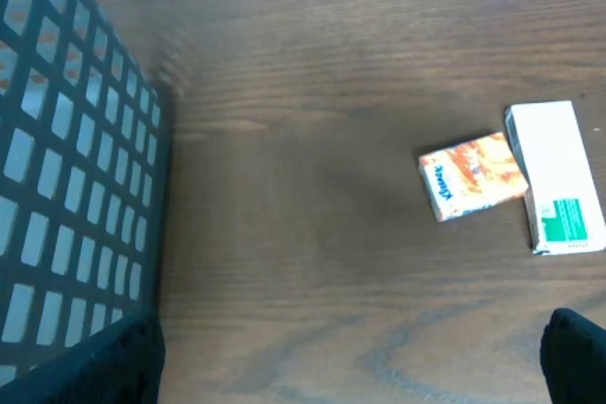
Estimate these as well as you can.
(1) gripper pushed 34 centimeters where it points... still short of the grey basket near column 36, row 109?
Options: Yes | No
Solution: No
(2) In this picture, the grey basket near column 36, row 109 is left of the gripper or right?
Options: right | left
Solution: left
